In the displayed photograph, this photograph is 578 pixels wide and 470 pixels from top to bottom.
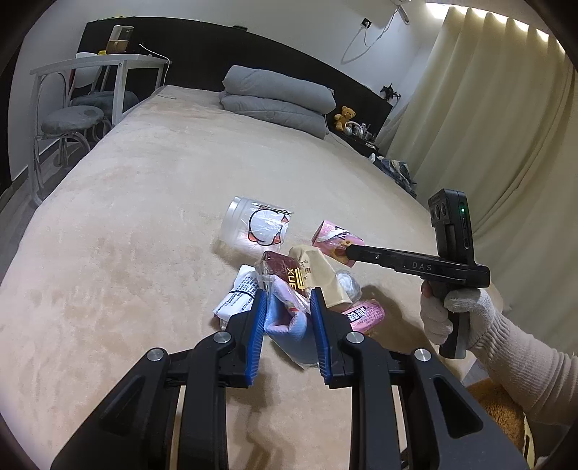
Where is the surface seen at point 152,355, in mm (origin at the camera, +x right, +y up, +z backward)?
(-51, -42, -63)

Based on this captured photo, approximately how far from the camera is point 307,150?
0.846 m

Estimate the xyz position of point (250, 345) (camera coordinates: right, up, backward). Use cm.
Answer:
(-1.5, -4.0, -7.8)

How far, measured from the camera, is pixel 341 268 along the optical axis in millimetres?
347

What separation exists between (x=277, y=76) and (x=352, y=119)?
1162 mm

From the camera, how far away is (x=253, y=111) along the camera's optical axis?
3.416 feet

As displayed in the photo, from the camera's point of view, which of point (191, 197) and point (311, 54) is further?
point (311, 54)

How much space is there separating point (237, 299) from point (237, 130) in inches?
28.58

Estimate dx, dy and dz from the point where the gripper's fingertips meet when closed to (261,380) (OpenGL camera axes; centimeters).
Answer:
(-2.6, -9.3, -4.5)

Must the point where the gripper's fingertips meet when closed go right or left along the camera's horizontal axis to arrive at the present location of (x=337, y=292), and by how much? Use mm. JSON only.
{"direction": "right", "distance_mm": 52}

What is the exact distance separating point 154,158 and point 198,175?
11.3 centimetres

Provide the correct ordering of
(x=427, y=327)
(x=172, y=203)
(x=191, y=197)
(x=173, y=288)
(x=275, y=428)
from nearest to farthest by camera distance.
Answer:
(x=275, y=428) < (x=173, y=288) < (x=427, y=327) < (x=172, y=203) < (x=191, y=197)

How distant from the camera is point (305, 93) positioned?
1099 millimetres

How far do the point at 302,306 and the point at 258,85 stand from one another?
1268mm

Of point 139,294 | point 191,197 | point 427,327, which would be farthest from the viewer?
point 191,197

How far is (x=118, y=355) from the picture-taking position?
0.422ft

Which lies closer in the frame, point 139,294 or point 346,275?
point 139,294

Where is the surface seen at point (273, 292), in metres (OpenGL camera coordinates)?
(-0.009, -0.028, -0.120)

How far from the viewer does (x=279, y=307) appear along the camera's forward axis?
11.6 cm

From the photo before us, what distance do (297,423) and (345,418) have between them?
0.180 ft

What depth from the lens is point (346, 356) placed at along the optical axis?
73 millimetres

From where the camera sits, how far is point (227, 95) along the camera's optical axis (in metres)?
1.033

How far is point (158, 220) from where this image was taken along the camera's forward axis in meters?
0.254

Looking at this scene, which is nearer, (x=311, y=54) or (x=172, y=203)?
(x=172, y=203)

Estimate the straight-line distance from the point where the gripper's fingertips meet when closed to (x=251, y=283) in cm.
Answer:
9.5

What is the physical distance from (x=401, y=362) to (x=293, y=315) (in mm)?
60

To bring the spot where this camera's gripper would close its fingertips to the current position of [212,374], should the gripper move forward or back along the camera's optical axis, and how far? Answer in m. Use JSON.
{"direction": "back", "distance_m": 0.070}
